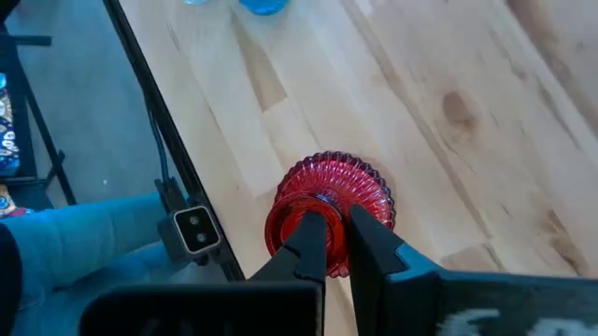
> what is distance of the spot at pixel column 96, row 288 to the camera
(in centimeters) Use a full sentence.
The camera is separated from the spot at pixel column 96, row 288 by 75.0cm.
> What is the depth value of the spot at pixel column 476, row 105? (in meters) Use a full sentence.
The z-distance from the camera to the spot at pixel column 476, row 105 is 0.232m.
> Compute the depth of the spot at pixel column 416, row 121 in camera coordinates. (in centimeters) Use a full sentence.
From the viewpoint of this photo, the spot at pixel column 416, row 121 is 24.8cm away.
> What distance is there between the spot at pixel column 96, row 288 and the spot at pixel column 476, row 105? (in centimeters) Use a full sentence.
The spot at pixel column 96, row 288 and the spot at pixel column 476, row 105 are 90.6cm apart.
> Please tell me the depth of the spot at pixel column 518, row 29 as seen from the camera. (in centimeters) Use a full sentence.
The range from the camera to the spot at pixel column 518, row 29 is 22.0cm.
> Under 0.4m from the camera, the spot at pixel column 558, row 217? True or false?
True
